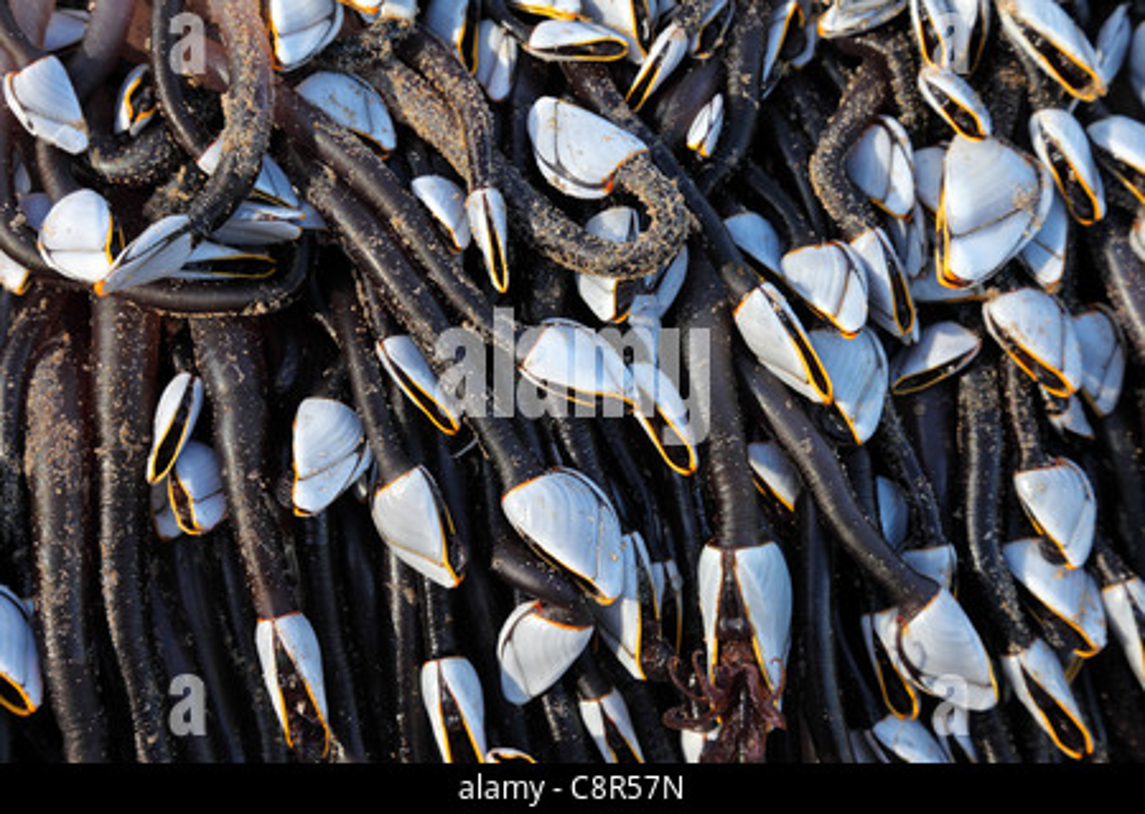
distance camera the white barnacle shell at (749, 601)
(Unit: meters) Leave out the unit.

0.361

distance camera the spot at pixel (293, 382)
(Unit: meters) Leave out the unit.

0.370

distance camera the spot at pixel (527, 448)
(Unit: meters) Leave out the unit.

0.356

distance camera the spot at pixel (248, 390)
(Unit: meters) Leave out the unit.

0.361

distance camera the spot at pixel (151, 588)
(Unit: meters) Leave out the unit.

0.365

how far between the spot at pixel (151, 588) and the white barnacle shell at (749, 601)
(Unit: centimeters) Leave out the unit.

14.0

